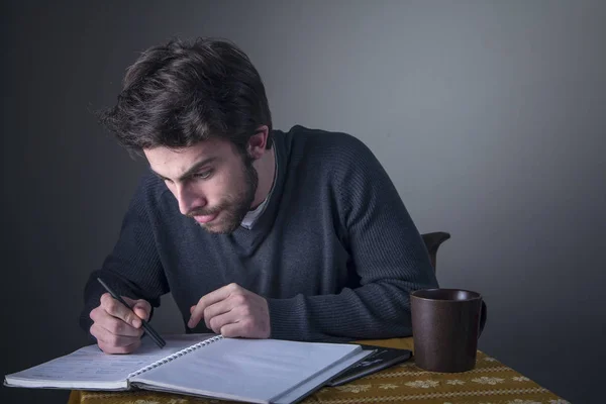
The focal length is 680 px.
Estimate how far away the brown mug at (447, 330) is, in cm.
87.4
